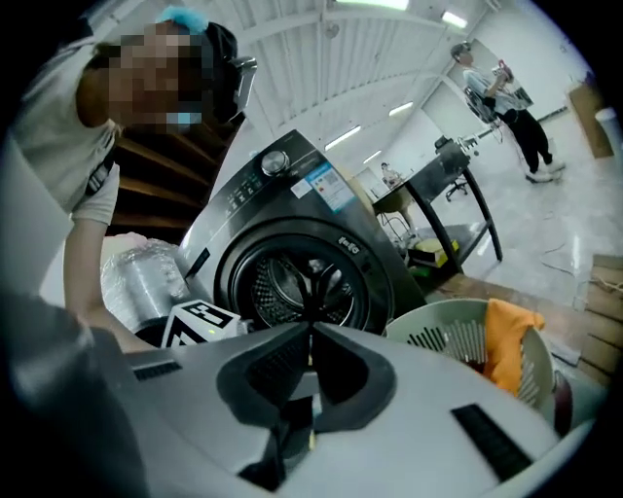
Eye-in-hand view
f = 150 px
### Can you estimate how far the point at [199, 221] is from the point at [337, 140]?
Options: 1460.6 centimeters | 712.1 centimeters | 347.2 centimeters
347.2 centimeters

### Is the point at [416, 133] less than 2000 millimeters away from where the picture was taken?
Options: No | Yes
No

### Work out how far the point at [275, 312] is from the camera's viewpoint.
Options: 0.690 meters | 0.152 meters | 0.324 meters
0.690 meters

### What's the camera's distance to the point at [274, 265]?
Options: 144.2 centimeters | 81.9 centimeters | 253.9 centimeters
81.9 centimeters

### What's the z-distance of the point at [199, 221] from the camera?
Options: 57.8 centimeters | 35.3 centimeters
35.3 centimeters

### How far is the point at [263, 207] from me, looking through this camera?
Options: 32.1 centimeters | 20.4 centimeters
32.1 centimeters

